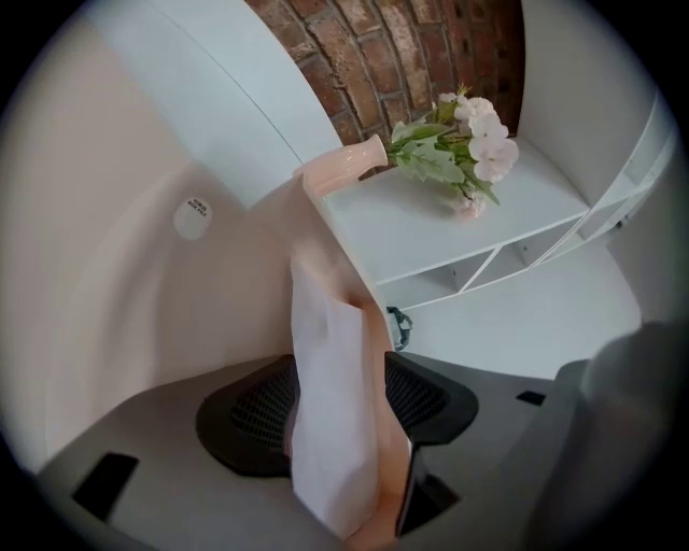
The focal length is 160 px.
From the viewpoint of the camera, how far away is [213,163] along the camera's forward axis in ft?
0.300

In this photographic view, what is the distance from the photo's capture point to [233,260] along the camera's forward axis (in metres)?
0.089

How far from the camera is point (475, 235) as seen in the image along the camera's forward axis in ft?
0.607

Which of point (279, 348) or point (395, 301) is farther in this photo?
point (395, 301)

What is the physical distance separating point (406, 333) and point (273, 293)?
10.67 inches

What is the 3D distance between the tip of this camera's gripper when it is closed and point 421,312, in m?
0.744

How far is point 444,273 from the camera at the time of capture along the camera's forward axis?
42.5 cm

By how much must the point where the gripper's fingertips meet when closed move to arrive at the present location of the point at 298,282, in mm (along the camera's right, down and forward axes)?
(-45, -47, 24)

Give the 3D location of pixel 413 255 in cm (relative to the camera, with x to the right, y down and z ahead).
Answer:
(9.9, -2.7, 21.3)

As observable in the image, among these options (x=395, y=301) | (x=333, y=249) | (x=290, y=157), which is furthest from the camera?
(x=395, y=301)

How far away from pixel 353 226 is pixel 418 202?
11.4cm

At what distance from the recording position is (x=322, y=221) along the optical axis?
0.326 feet

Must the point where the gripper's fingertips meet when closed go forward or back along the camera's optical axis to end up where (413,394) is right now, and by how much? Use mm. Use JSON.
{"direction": "back", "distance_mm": 48}

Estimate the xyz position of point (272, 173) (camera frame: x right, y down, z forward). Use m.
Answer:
(-0.082, -0.120, 0.166)

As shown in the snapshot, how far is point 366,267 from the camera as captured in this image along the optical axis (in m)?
0.236

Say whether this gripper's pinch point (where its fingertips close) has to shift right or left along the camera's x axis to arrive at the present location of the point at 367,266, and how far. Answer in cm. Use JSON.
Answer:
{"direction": "right", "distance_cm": 2.9}

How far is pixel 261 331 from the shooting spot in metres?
0.094

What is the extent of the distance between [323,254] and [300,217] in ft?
0.117

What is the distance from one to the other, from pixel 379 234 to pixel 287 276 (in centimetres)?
16.9

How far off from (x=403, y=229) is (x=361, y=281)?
0.136m

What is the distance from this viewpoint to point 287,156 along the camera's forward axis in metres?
0.211

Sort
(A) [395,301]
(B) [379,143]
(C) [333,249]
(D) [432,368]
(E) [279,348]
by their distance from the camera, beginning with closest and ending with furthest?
1. (D) [432,368]
2. (E) [279,348]
3. (C) [333,249]
4. (B) [379,143]
5. (A) [395,301]

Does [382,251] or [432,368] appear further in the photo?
[382,251]

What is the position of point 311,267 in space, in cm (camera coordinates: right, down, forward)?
(-2.7, -0.7, 14.0)

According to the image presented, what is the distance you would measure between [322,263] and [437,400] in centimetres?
12.0

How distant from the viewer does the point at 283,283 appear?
12.3cm

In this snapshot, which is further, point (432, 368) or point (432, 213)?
point (432, 213)
